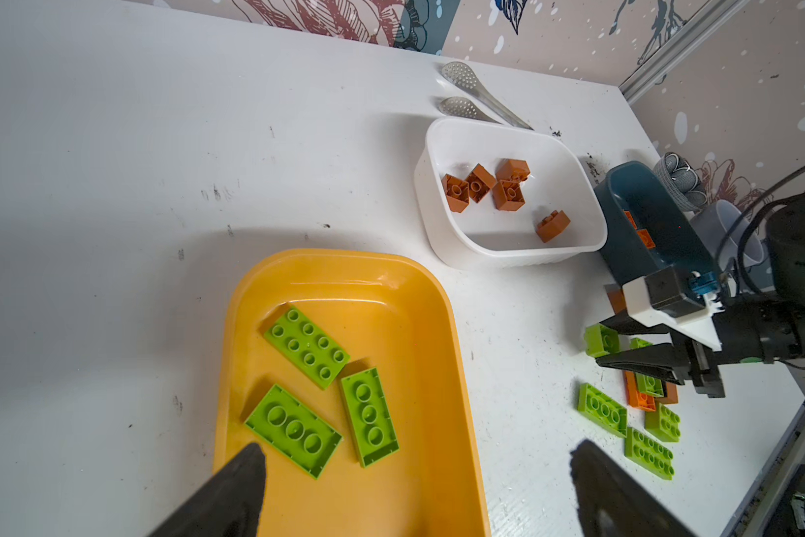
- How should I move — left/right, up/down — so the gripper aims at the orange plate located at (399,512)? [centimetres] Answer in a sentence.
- The offset is 1.3 cm left and 18.8 cm down.
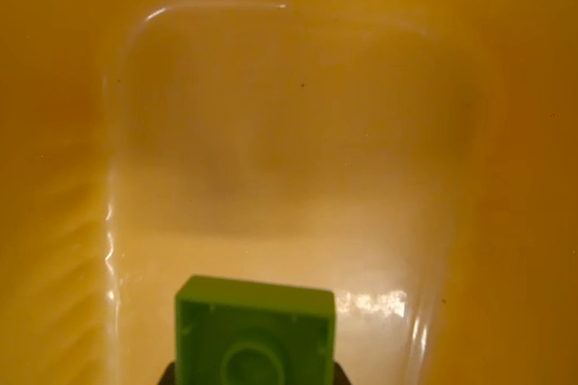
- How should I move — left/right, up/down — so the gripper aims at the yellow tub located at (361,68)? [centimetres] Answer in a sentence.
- The offset is 3.8 cm right and 5.6 cm up.
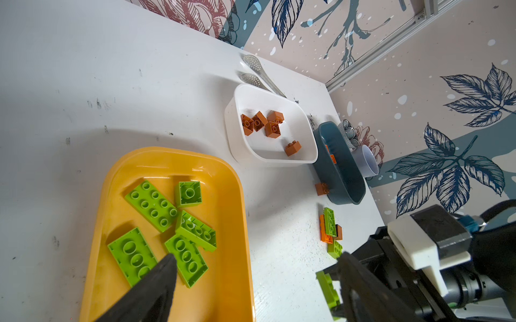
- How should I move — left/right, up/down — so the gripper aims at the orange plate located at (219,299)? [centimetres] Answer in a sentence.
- The offset is 5.1 cm left and 19.5 cm down.
